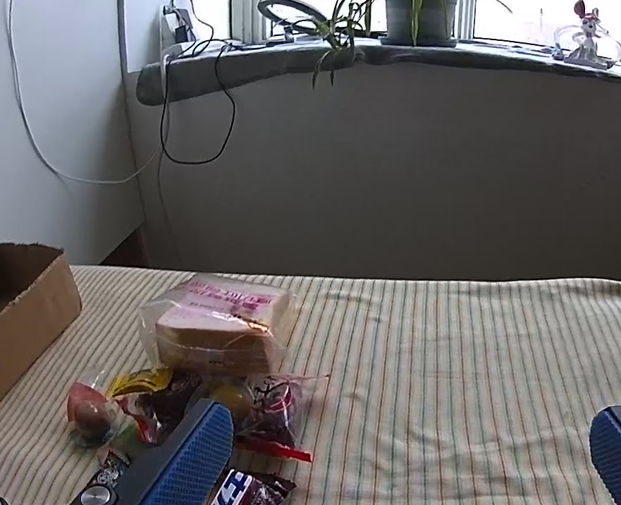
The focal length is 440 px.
**Question:** Please compare the spot at (194,226) and the spot at (344,397) and say which is nearer to the camera.
**Answer:** The spot at (344,397), it seems.

**Question:** Who is nearer to the camera, the spot at (351,238) or the spot at (127,428)?
**Answer:** The spot at (127,428) is in front.

**Question:** From where this photo was taken, how far away is the spot at (469,379)?
**Answer:** Approximately 27.9 cm.

